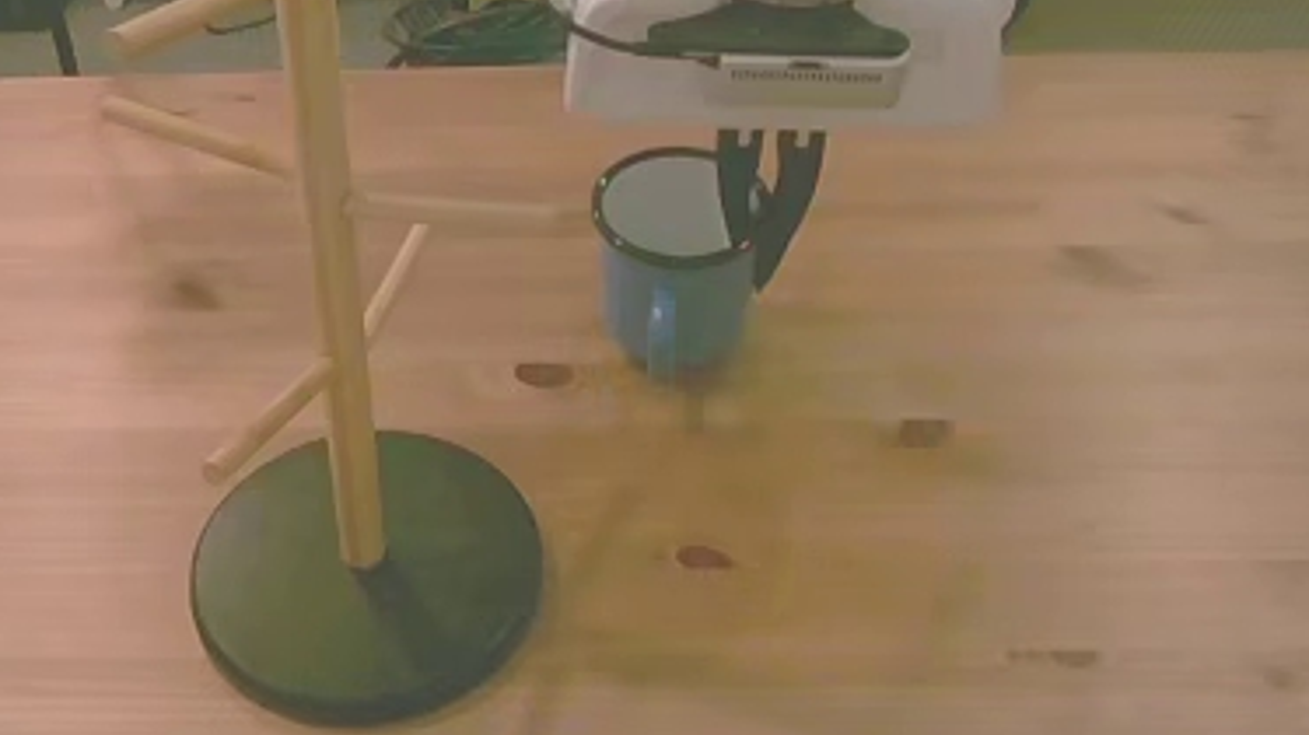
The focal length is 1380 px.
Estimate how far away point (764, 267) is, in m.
0.691
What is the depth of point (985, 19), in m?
0.608
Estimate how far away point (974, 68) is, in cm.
62.0
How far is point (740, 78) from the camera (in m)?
0.631
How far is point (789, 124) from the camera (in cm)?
64.3
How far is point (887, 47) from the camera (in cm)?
62.1
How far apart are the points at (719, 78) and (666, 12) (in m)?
0.042
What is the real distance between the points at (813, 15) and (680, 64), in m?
0.064
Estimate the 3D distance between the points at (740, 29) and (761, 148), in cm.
6.6
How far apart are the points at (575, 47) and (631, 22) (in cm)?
2.7
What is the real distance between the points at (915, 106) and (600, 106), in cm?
14.4
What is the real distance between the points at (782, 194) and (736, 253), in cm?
4.0
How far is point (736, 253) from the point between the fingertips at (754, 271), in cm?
2.4
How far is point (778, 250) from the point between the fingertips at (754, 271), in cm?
2.6
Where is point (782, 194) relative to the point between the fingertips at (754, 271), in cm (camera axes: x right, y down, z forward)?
0.6, -4.0, -3.8
